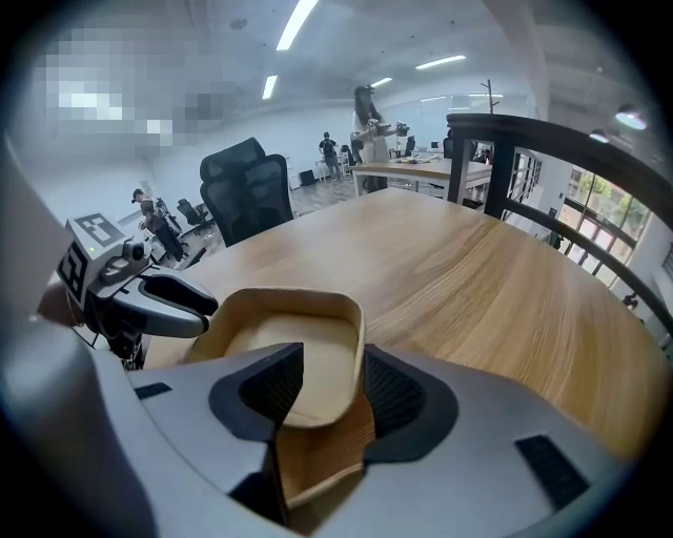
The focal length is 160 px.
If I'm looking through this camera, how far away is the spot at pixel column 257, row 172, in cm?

~73.1 centimeters

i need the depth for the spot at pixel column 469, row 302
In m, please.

~0.159 meters

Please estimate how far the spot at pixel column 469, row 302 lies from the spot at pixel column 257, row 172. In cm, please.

~98.5 centimeters

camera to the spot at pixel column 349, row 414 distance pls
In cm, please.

~10.4 centimeters

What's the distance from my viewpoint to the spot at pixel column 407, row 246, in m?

~0.265 meters

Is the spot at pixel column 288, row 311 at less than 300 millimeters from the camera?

yes

